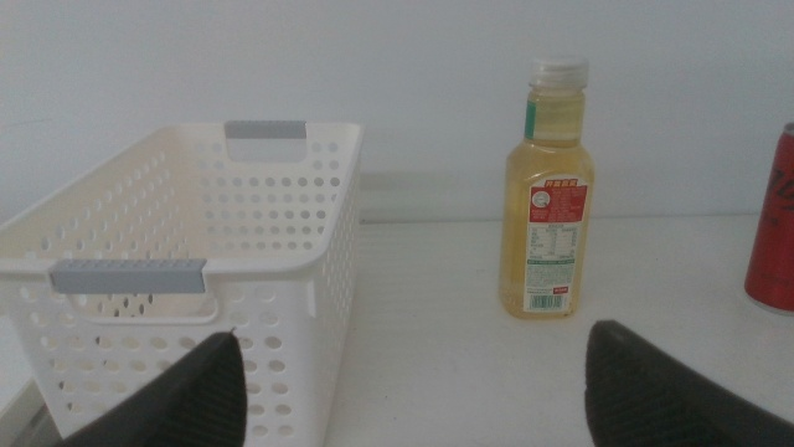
How far does the dustbin at <274, 198> sit to either side of the jaws, in centimeters? A rough figure will do.
Answer:
Maybe 12 cm to the left.
Which direction, left or right, aligns the end effector with the juice bottle at <545, 198>?
Answer:
That's right.
If the gripper moves 70 cm in the direction it points, is it still short of the juice bottle at <545, 198>, or not? Yes or no?
Answer:
no
how far ahead of the gripper tips is the dustbin at <274, 198> along its axis
Report lengths in centimeters. A rough figure will do.
Answer:
Approx. 40 cm.
